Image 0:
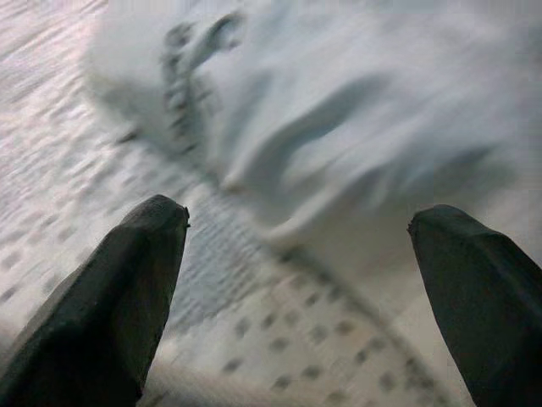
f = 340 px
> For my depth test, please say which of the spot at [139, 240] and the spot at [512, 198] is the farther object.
the spot at [512, 198]
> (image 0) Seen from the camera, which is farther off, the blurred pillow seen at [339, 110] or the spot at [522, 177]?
the blurred pillow seen at [339, 110]
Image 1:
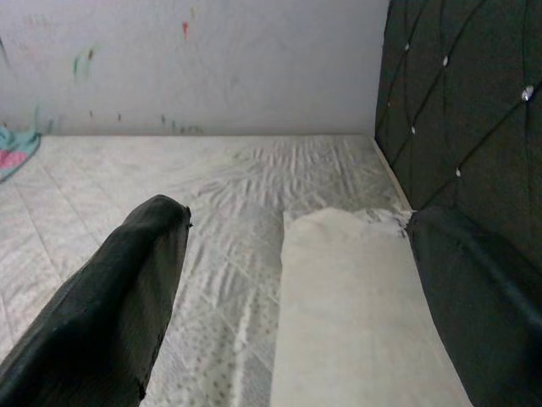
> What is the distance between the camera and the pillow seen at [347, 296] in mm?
414mm
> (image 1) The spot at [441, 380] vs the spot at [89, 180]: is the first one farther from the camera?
no
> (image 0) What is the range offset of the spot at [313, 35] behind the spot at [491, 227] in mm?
29mm
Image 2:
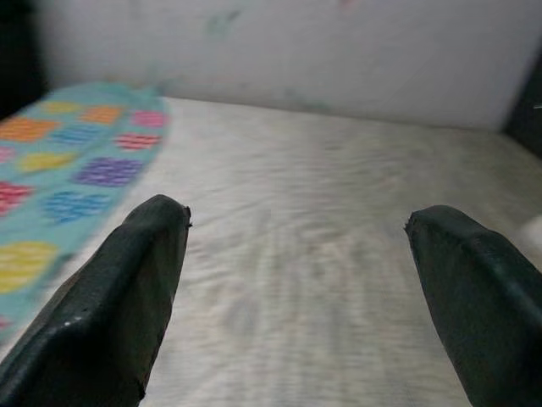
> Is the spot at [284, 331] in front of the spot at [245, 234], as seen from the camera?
yes
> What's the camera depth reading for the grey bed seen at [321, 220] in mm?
719mm
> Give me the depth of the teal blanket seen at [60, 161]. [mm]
807mm
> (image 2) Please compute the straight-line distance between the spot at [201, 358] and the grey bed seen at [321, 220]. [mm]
374mm
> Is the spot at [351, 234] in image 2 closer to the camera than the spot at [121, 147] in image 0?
no
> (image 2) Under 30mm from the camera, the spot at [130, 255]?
no
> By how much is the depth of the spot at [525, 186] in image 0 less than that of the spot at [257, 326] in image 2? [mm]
380mm
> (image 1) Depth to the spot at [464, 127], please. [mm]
572mm
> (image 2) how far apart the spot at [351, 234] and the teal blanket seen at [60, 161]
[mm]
689mm
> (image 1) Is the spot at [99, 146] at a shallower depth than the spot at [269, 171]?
no
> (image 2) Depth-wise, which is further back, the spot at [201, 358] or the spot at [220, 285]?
the spot at [220, 285]
